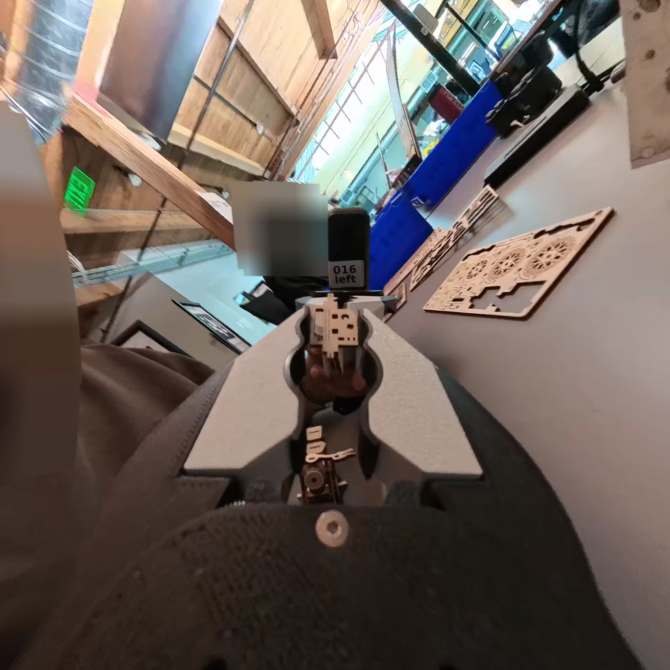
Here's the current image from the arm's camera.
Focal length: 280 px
How far back from the lens is the spot at pixel (x=106, y=162), in cm?
Answer:
299.1
Taking depth into account, what's the distance between the spot at pixel (x=580, y=315) and the spot at pixel (x=11, y=505), in cm?
Answer:
41.7
What distance is there between the spot at pixel (x=478, y=315) and the spot at pixel (x=411, y=1), in cm?
Answer:
695.2
Does the spot at pixel (x=411, y=1) fall at a range of less than 1000 cm from the camera? True or false?
Answer:
True
Tell me how much more distant the spot at pixel (x=11, y=505) is than the spot at pixel (x=615, y=404). (in cm)
Answer:
10.8
what depth is the spot at pixel (x=580, y=315) at
(in cm)
Answer:
15.2
